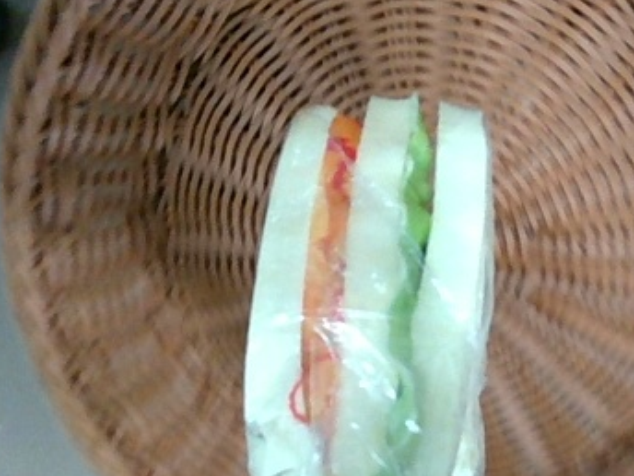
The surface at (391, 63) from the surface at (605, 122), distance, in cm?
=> 7.8
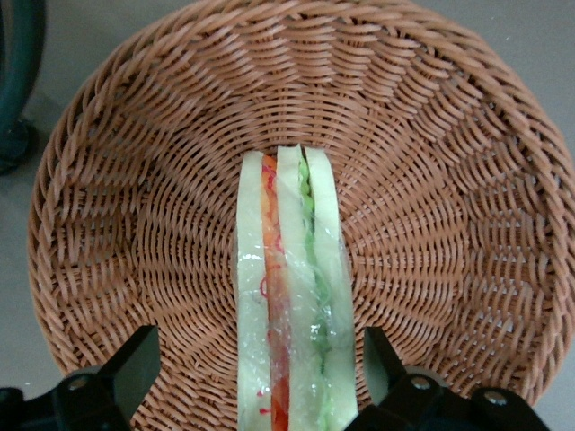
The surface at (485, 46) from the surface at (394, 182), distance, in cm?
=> 8.1
